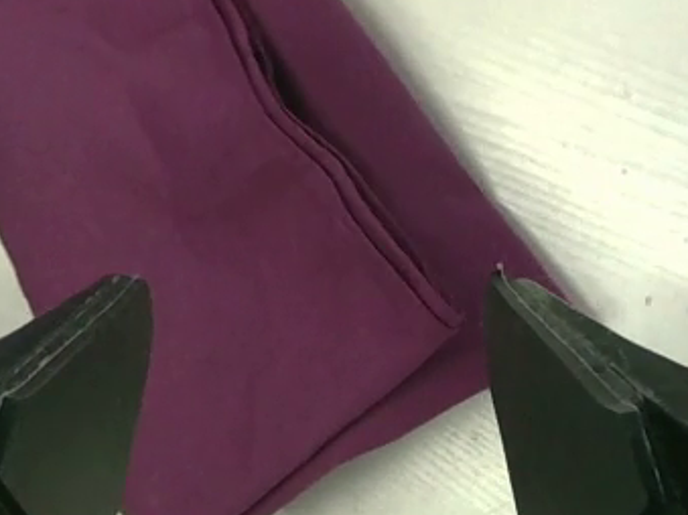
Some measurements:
How far does the camera sit from the spot at (636, 453)?
=> Close to 0.081 metres.
How far from the camera would you say the spot at (402, 449) is?
=> Somewhere near 0.314 metres.
In the actual world, the spot at (360, 469) is how far from the spot at (108, 120)?
=> That's roughly 0.181 metres.
Less than 0.5 metres from the camera: is that where the spot at (360, 469) is? Reply YES or NO.
=> YES
Between the spot at (636, 453) and the spot at (149, 78), how far is it?
=> Roughly 0.287 metres in a straight line.
